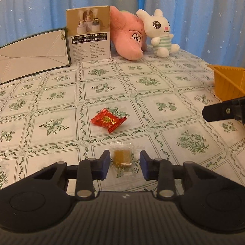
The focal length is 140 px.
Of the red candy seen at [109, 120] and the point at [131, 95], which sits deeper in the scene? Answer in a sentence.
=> Between the red candy seen at [109, 120] and the point at [131, 95], the object deeper in the scene is the point at [131, 95].
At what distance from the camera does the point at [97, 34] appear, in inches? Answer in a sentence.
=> From the lens, the point at [97, 34] is about 14.2 in away.
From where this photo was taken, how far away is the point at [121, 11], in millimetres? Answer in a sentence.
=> The z-distance from the camera to the point at [121, 11] is 377 mm.
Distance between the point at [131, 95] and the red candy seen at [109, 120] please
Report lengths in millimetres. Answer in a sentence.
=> As the crow flies, the point at [131, 95] to the red candy seen at [109, 120] is 91 mm.
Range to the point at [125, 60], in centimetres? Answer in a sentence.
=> The camera is separated from the point at [125, 60] by 40.6 cm.
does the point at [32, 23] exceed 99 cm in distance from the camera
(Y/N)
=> N
